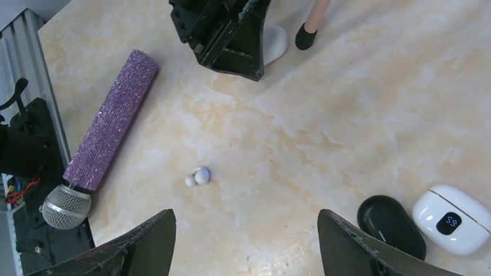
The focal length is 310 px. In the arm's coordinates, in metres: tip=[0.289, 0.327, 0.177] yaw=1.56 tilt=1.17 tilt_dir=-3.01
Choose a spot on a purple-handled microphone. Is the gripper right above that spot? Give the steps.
Purple-handled microphone: at (66, 207)
Spot straight below the gripper: (305, 239)
Error right in the image: about -0.272 m
Error up in the image: about 0.040 m
Image right, in the arm's axes = (cos(yaw), sin(yaw)) = (cos(1.56), sin(1.56)) = (0.011, 1.000)
Image up, in the arm's axes = (-sin(yaw), cos(yaw)) = (-1.000, 0.011)
Move = error right * image right + error up * image up = -0.272 * (0.011, 1.000) + 0.040 * (-1.000, 0.011) = (-0.043, -0.272) m
Target = tip + move = (0.289, 0.327) + (-0.043, -0.272) = (0.246, 0.055) m
Length of the move = sqrt((-0.043)^2 + (-0.272)^2) = 0.275 m
Lined up (within 0.02 m)? 0.275 >= 0.02, so no
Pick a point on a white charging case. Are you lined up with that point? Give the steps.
White charging case: at (454, 219)
Spot straight below the gripper: (305, 239)
Error right in the image: about 0.121 m
Error up in the image: about 0.009 m
Image right, in the arm's axes = (cos(yaw), sin(yaw)) = (cos(1.56), sin(1.56)) = (0.011, 1.000)
Image up, in the arm's axes = (-sin(yaw), cos(yaw)) = (-1.000, 0.011)
Move = error right * image right + error up * image up = 0.121 * (0.011, 1.000) + 0.009 * (-1.000, 0.011) = (-0.008, 0.121) m
Target = tip + move = (0.289, 0.327) + (-0.008, 0.121) = (0.281, 0.448) m
Length of the move = sqrt((-0.008)^2 + 0.121^2) = 0.121 m
Lined up (within 0.02 m)? 0.121 >= 0.02, so no
